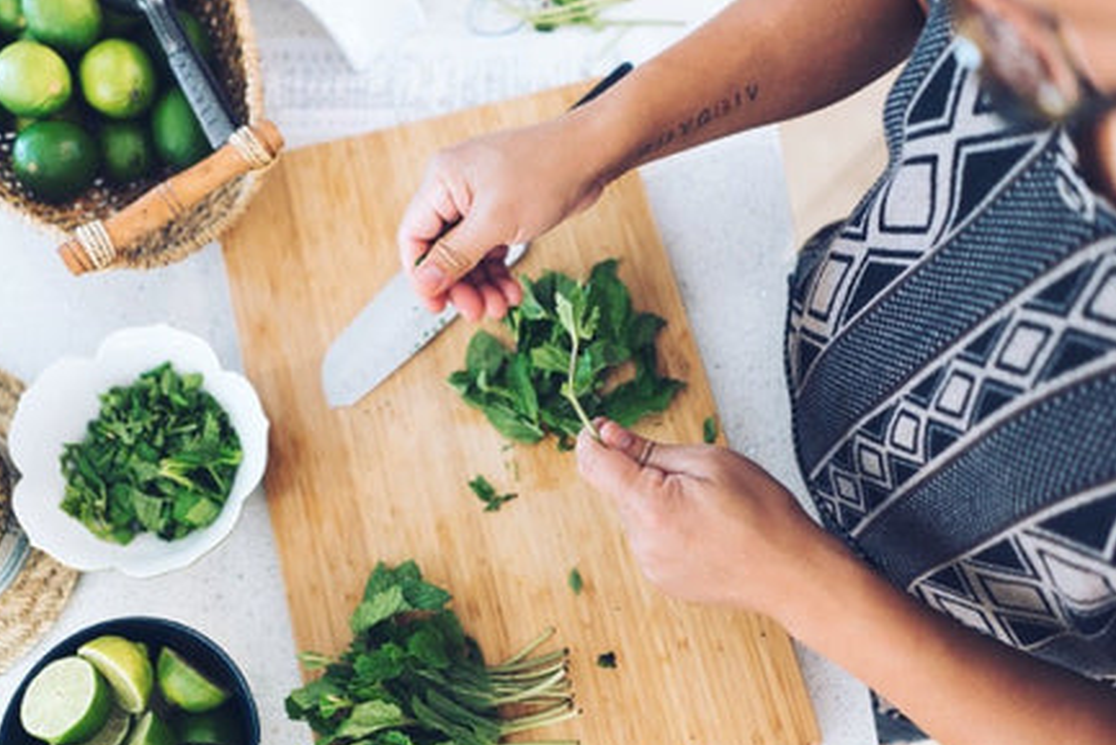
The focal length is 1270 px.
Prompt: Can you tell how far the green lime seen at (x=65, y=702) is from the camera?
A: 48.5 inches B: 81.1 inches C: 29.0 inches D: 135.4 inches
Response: C

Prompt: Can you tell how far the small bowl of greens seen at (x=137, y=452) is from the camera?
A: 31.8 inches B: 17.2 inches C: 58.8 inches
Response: A

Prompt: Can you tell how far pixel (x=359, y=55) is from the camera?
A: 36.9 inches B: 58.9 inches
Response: A

